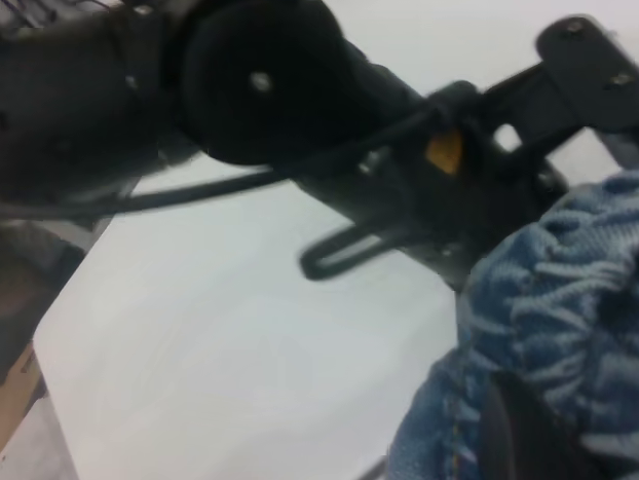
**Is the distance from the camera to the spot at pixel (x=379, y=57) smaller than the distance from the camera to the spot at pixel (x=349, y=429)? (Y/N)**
N.

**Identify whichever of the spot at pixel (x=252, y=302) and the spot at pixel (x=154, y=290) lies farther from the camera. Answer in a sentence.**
That would be the spot at pixel (x=154, y=290).

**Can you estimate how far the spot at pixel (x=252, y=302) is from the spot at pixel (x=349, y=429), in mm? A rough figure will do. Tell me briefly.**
Close to 176 millimeters.

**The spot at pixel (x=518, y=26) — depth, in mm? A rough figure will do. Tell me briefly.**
Maybe 512 millimeters.

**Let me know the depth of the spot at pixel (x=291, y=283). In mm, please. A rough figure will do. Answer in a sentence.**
The spot at pixel (x=291, y=283) sits about 545 millimeters away.

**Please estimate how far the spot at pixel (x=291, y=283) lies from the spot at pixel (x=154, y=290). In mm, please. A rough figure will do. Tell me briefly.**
Estimated: 223 millimeters.

